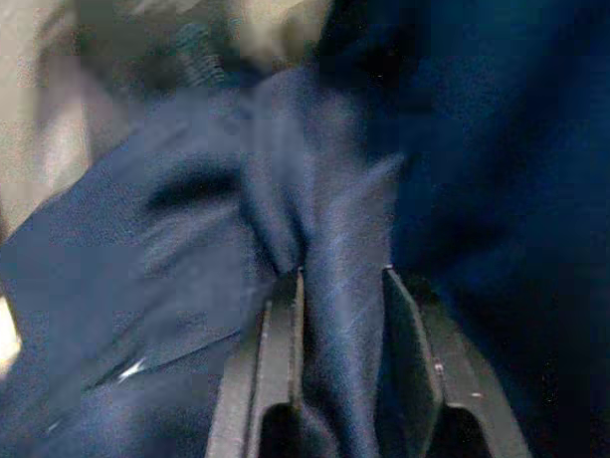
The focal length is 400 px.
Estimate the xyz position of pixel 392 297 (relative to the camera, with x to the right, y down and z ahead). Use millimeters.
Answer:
(20, 15, 91)

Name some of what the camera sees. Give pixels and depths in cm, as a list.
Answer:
- dark blue shirt (333, 290): 9.3 cm

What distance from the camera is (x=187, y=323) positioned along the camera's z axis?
0.101 m

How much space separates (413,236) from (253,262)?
4.3 cm

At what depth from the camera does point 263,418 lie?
0.203 feet

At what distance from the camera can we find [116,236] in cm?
11.3

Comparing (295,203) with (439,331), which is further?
(295,203)

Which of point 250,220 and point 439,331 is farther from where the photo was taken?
point 250,220

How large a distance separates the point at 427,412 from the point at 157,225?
8.2 cm

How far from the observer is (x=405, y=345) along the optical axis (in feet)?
0.268

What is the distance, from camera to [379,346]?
9.1 centimetres

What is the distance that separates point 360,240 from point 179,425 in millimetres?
58

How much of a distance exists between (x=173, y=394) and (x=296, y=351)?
0.035m

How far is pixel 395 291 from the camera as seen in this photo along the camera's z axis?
0.089 m

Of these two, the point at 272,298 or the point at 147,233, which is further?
the point at 147,233

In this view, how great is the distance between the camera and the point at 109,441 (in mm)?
84

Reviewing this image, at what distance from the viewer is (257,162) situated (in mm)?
112

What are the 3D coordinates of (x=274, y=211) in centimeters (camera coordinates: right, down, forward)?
(-0.8, -0.5, 10.6)
